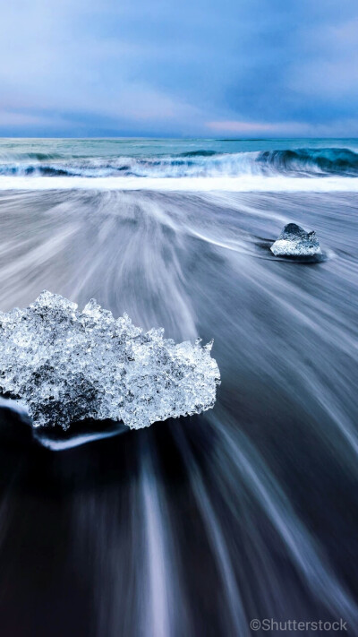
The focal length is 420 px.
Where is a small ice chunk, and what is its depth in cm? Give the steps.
Pixel: (296, 243)
Opposite edges: (275, 242), (319, 244)
Span in pixels = √((319 − 275)² + (244 − 242)²) = 44 px
True span ≈ 42.0 cm
Distance = focal length × true span / span in pixels = 420 × 42.0 / 44 = 400.9 cm
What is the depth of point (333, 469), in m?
1.87
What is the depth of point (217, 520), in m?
1.72
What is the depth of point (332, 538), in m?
1.66
